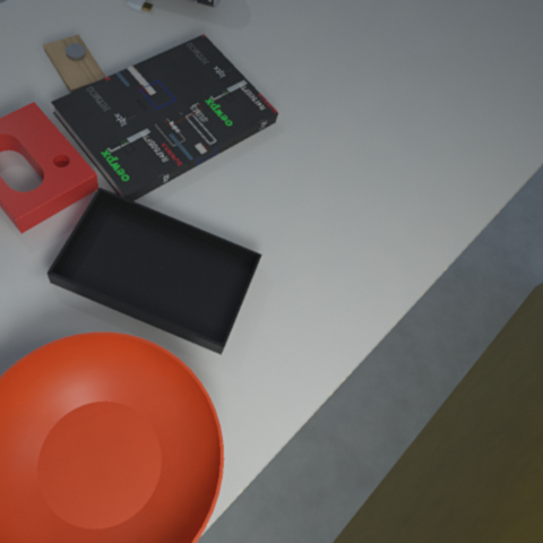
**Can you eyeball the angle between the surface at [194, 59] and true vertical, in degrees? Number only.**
90

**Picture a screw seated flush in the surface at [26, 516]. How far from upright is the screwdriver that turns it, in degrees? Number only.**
34

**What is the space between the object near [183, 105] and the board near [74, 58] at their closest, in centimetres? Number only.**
0.5

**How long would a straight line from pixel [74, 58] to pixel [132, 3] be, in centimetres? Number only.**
13.3

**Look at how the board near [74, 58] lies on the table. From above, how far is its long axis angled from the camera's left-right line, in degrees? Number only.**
56

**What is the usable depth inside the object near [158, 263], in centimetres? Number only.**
2.1

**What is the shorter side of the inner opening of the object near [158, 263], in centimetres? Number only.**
10.6

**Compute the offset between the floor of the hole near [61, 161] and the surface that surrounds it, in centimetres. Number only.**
1.0

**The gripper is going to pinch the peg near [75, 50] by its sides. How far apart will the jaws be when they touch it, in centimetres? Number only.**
2.4

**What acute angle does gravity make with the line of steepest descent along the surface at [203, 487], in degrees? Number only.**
36

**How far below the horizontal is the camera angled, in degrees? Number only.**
61

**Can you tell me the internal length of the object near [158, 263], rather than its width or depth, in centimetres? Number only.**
18.3

